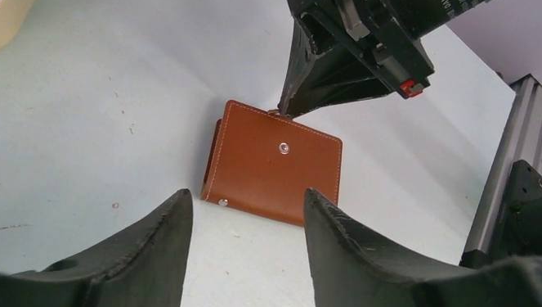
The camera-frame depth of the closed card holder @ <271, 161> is 0.27 meters.
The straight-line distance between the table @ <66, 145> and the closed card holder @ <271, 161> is 0.14 meters.
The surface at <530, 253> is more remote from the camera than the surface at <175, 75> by 0.08 meters.
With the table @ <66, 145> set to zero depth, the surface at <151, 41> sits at 0.07 meters.
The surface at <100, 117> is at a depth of 0.24 meters.
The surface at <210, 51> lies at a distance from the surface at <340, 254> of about 0.27 meters.
